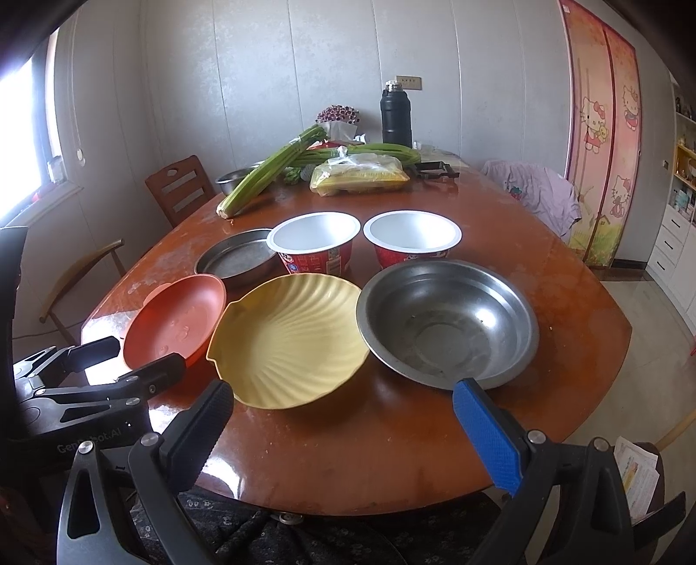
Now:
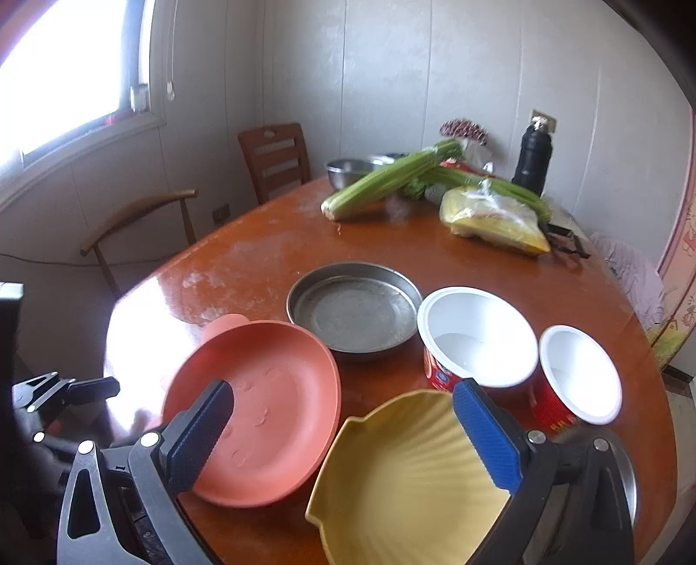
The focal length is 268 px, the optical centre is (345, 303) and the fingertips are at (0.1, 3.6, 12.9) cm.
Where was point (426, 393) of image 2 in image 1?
[283, 277]
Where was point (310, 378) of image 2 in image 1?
[212, 299]
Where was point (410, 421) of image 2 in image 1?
[277, 299]
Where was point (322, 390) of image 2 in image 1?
[219, 301]
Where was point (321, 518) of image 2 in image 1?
[216, 360]
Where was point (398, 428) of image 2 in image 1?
[269, 306]
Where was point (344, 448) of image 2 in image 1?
[231, 322]
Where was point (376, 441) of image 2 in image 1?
[255, 318]
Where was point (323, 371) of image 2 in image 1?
[217, 290]
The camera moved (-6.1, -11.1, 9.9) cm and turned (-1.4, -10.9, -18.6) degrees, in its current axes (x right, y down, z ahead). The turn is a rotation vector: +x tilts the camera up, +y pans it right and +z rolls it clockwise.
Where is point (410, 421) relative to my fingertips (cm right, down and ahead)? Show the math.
Match in image 1: (277, 299)
Lens distortion: too large to triangulate
Estimated depth ≈ 17.9 cm
Right of the camera ≈ 4.8 cm
Down from the camera ≈ 8.6 cm
Offset = (right, down, depth) − fingertips = (4.8, 8.6, 17.9) − (0.1, 3.6, 12.9) = (4.7, 5.0, 5.0) cm
Between the fingers? no
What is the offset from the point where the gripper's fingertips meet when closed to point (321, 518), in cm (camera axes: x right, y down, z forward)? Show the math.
Match in image 1: (216, 360)
Lens distortion: too large to triangulate
Estimated depth ≈ 11.5 cm
Right of the camera ≈ -1.3 cm
Down from the camera ≈ 12.2 cm
Offset = (right, down, depth) − fingertips = (-1.3, 12.2, 11.5) − (0.1, 3.6, 12.9) = (-1.4, 8.6, -1.4) cm
Between the fingers? no
